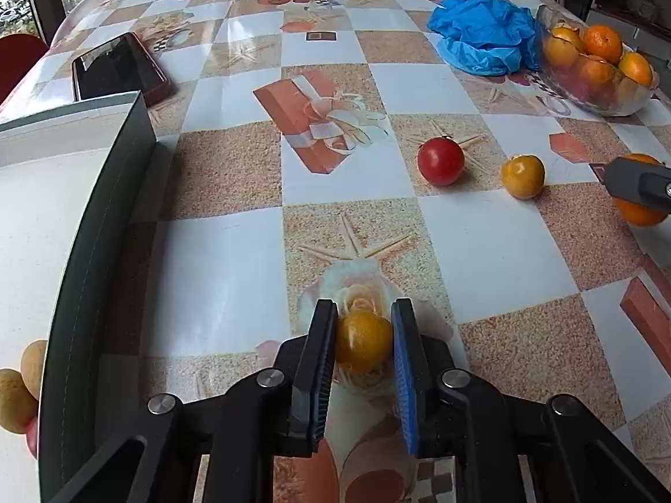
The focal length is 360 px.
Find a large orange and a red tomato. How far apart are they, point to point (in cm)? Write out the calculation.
Large orange: at (601, 42), depth ≈ 23.3 cm
Red tomato: at (440, 158), depth ≈ 16.4 cm
Offset in the image plane ≈ 21.0 cm
Depth offset = 23.3 - 16.4 = 6.9 cm
Straight-line distance = √(offset in the image plane² + depth offset²) = √(21.0² + 6.9²) = 22.1 cm
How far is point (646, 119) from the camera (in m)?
0.26
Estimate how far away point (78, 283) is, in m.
0.10
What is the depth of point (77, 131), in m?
0.16
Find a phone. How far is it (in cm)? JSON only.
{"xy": [121, 66], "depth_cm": 22.9}
